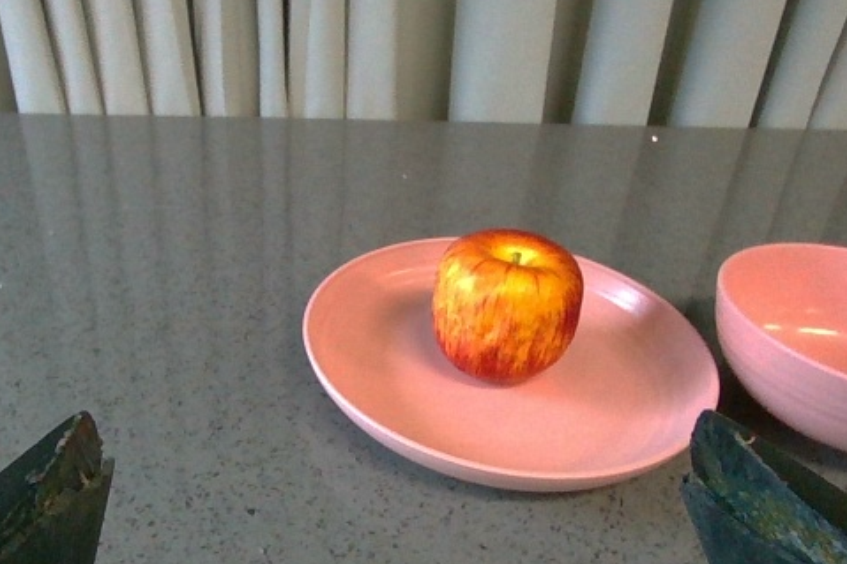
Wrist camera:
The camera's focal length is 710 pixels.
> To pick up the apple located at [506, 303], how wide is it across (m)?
0.065 m
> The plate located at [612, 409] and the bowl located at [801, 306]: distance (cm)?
13.3 cm
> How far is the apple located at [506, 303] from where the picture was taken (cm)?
30.7 cm
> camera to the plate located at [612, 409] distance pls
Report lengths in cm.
32.7 cm
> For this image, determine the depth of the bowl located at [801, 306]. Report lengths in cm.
36.9 cm
